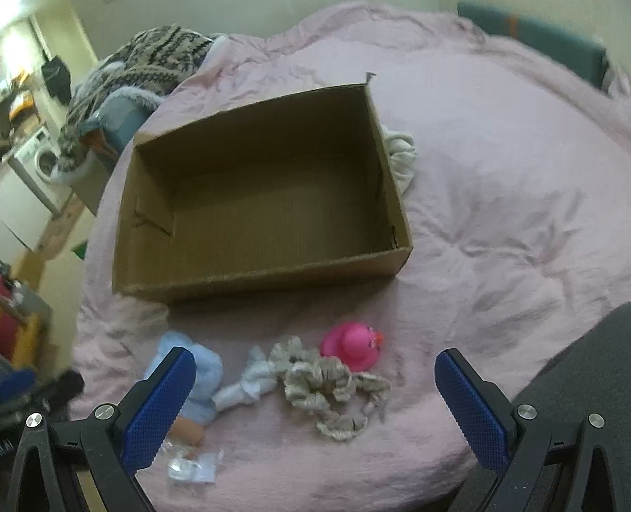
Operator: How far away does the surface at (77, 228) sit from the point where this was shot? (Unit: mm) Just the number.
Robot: 1614
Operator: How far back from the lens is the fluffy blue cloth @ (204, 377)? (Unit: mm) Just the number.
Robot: 209
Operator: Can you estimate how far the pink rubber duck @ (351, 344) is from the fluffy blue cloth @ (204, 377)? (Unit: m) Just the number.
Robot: 0.123
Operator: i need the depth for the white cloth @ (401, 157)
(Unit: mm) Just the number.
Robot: 348
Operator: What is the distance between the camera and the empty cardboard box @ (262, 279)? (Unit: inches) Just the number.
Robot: 9.3
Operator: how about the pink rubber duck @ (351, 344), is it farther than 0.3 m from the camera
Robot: no
